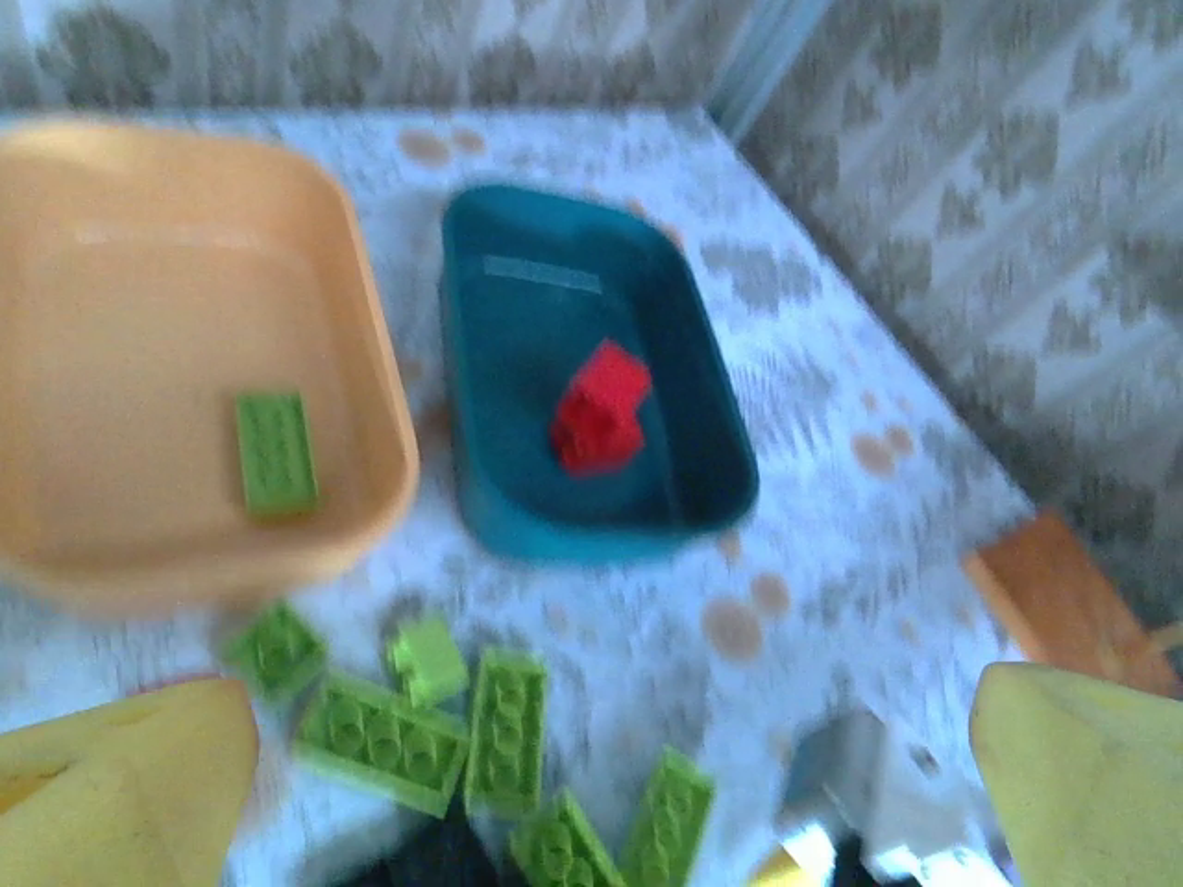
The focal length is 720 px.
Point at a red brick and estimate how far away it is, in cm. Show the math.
Pixel: (601, 411)
Opposite edges: (564, 468), (643, 366)
Apparent size = sqrt((643 - 564)^2 + (468 - 366)^2) = 129 px
Real size: about 7.4 cm
Distance from the camera = focal length * real size / apparent size = 720 * 7.4 / 129 = 41.3 cm
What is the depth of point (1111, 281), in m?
0.562
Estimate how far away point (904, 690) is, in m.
0.442
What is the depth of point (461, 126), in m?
0.568
